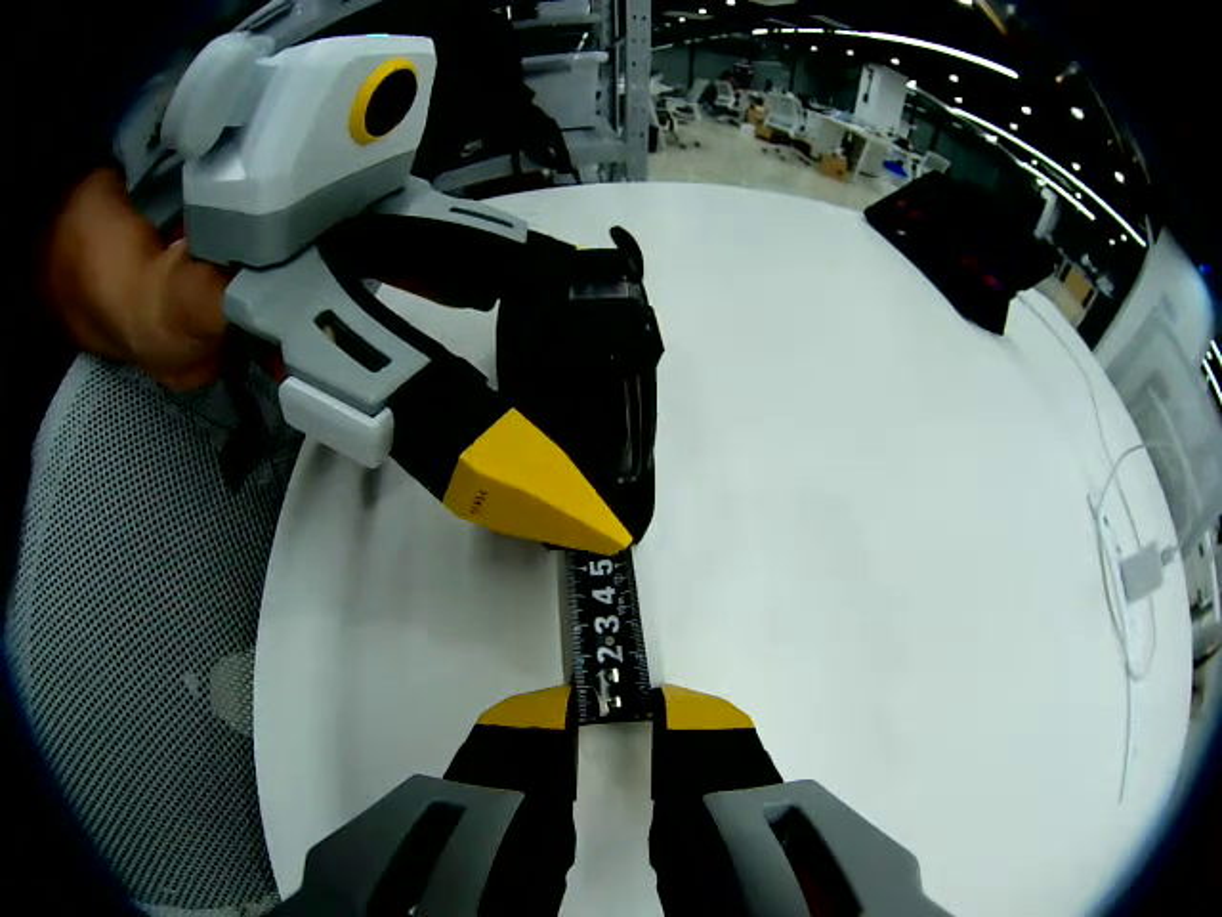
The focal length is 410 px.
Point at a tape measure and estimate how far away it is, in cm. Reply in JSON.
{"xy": [608, 663], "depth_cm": 10.9}
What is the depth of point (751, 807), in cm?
4.7
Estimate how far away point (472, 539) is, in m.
0.163
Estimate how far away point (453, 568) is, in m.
0.156
